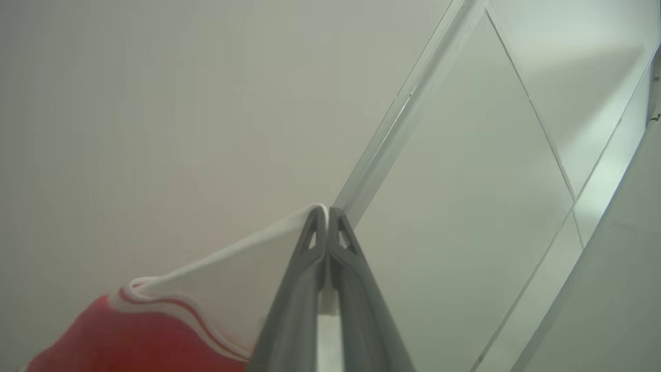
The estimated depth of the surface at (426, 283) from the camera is 64 cm.
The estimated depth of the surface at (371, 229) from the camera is 50 cm.
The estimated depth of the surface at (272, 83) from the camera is 33 cm.
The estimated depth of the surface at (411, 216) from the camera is 54 cm.
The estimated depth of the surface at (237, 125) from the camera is 32 cm.
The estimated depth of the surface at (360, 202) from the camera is 46 cm.
